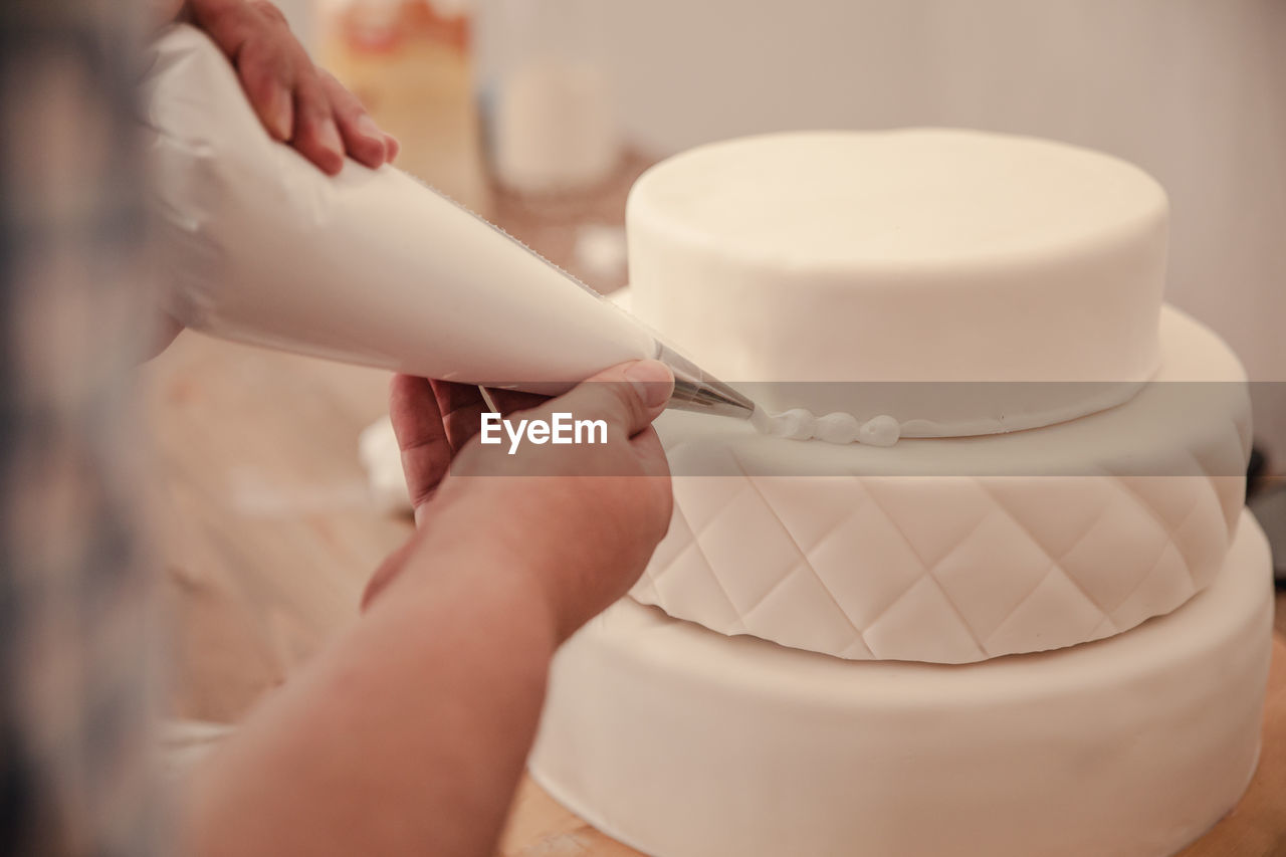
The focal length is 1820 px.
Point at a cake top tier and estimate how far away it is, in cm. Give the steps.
Pixel: (908, 273)
Opposite edges: (630, 250), (1158, 296)
Apparent size = √((1158 - 630)² + (296 - 250)²) = 530 px
Physical size ≈ 20.9 cm
Depth = focal length · physical size / apparent size = 1820 · 20.9 / 530 = 71.8 cm
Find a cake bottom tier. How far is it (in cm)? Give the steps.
Pixel: (910, 734)
Opposite edges: (530, 761), (1255, 719)
Apparent size = √((1255 - 530)² + (761 - 719)²) = 726 px
Physical size ≈ 28.8 cm
Depth = focal length · physical size / apparent size = 1820 · 28.8 / 726 = 72.2 cm
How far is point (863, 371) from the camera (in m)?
0.700
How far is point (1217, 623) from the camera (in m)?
0.738
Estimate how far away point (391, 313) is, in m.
0.570
